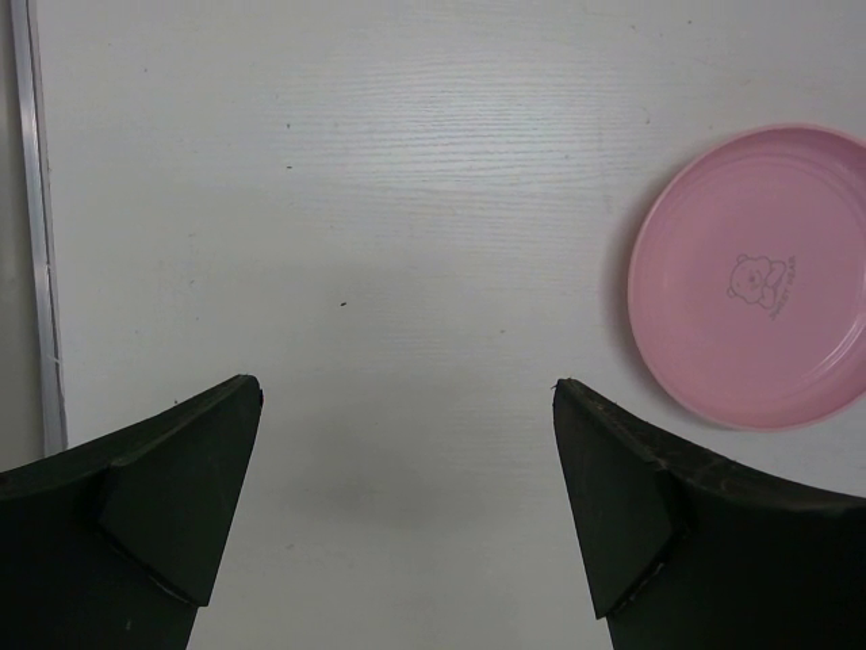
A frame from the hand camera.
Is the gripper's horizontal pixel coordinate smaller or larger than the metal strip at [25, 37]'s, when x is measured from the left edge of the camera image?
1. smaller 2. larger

2.

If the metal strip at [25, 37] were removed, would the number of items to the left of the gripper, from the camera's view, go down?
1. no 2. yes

2.

